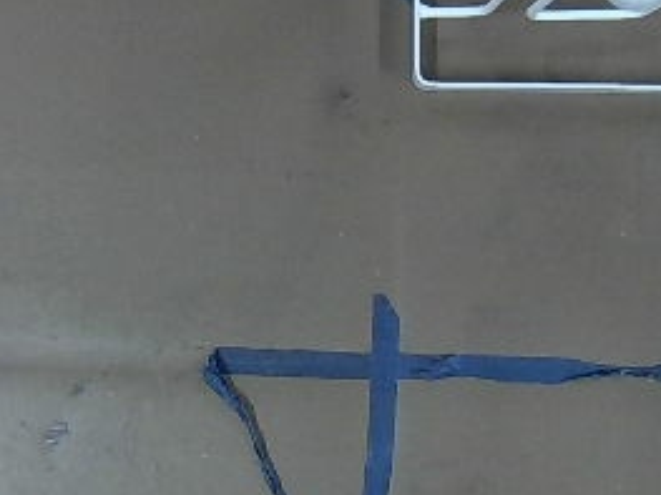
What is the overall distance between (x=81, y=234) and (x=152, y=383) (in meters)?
0.059

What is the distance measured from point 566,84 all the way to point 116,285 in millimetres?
181

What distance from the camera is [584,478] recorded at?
0.436 meters

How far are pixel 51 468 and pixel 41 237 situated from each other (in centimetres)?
8.4

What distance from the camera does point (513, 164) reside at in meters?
0.433

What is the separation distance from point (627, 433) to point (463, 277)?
0.286 feet

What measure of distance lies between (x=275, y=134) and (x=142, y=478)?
0.445 ft

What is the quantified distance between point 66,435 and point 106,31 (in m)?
0.147

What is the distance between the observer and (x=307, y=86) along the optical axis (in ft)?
1.418

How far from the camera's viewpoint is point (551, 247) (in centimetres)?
43.4

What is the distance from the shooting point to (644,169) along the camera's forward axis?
433 millimetres

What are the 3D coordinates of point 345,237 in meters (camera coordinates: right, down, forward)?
(0.006, -0.004, 0.433)

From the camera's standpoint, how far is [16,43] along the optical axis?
432mm

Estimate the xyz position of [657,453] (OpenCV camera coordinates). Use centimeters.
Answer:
(12.5, 7.9, 43.6)

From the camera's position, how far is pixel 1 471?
43.5 cm

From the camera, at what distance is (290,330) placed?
434 millimetres

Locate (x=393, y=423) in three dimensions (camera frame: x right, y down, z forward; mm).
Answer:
(23, 66, 435)

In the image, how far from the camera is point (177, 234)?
433 mm
